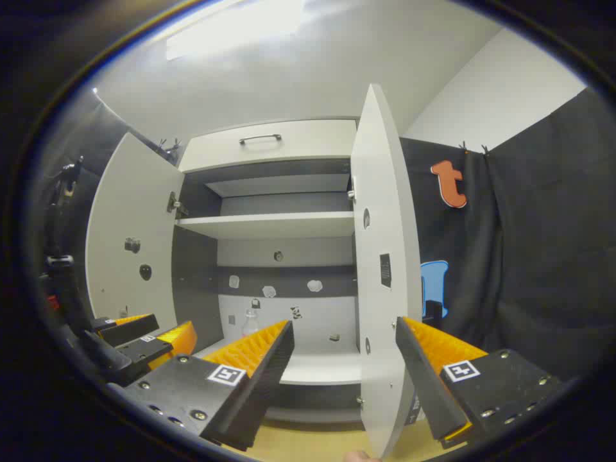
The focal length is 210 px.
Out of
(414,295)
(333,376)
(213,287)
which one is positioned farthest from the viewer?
(213,287)

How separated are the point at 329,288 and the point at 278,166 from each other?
470mm

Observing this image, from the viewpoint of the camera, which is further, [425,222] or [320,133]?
[425,222]

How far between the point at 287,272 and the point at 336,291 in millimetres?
185

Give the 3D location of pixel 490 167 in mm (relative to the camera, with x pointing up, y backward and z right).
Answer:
(378, -674, 887)

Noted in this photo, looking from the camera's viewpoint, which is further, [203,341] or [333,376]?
[203,341]

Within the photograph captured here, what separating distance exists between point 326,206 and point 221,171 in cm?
36.5

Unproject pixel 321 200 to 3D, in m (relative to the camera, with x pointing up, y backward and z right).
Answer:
(0.118, -0.694, 0.044)

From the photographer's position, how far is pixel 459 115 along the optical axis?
0.935m

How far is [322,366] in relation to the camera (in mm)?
483

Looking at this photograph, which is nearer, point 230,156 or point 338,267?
point 230,156

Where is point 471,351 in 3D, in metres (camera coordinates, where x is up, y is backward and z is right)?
(-0.076, -0.066, 0.085)

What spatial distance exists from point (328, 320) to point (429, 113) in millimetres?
1965

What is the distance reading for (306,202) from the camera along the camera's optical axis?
0.697 meters

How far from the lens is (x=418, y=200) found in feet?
2.413

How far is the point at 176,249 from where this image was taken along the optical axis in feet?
1.521

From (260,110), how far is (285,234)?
1659 millimetres

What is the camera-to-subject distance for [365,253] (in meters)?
0.308

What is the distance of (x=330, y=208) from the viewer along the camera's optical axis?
68.5 cm

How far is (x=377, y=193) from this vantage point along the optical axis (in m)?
0.232

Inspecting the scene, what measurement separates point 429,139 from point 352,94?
2.650 ft

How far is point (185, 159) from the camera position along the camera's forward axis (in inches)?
19.09

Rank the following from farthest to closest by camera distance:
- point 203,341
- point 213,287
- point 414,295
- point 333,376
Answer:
point 213,287, point 203,341, point 333,376, point 414,295
